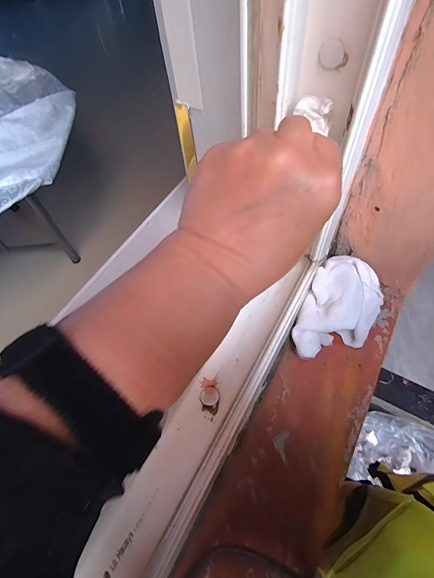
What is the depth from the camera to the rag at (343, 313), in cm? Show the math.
Opposite edges: (353, 256), (309, 359)
True size across the line of sight ≈ 11.5 cm
Apparent size = sqrt((353 - 309)^2 + (359 - 256)^2) = 112 px
Focal length ≈ 310 px
Depth = focal length * true size / apparent size = 310 * 11.5 / 112 = 31.8 cm
